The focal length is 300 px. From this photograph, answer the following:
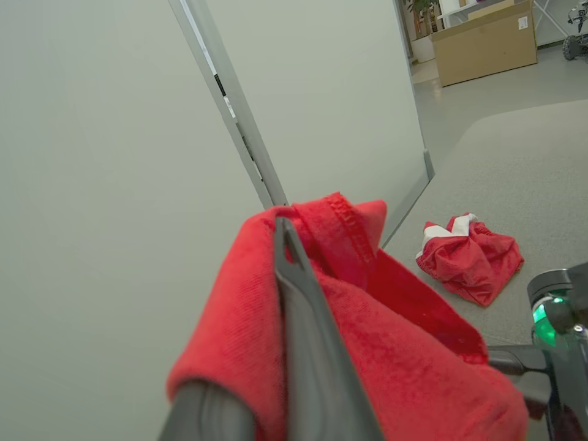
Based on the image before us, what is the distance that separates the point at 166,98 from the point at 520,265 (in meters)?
0.721

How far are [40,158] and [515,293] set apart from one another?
792mm

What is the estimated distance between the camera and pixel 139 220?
1.766 ft

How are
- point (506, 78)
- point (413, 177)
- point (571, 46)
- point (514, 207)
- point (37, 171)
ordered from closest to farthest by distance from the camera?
point (37, 171)
point (514, 207)
point (413, 177)
point (571, 46)
point (506, 78)

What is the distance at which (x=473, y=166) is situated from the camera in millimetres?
925

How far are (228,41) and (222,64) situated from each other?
0.182ft

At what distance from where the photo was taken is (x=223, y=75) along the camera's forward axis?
65.0cm

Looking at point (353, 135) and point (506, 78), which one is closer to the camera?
point (353, 135)

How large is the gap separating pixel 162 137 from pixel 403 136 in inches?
39.48

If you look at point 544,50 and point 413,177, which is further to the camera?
point 544,50

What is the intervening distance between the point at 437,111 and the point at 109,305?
2797 millimetres

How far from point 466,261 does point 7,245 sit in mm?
723

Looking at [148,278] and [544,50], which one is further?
[544,50]

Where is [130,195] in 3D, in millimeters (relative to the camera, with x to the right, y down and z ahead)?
(-300, -47, 522)

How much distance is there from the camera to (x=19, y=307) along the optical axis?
1.306 ft

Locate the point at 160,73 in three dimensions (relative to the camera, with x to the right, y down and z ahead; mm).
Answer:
(-254, -282, 548)

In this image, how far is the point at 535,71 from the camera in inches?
99.74

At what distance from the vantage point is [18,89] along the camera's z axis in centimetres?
38.1

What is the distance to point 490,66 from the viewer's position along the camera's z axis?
2831mm

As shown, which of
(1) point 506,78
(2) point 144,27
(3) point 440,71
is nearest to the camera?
(2) point 144,27

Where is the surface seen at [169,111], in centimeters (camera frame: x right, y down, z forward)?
(-24.5, -21.7, 57.2)

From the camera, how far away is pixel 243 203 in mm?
726

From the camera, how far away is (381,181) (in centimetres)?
116.5
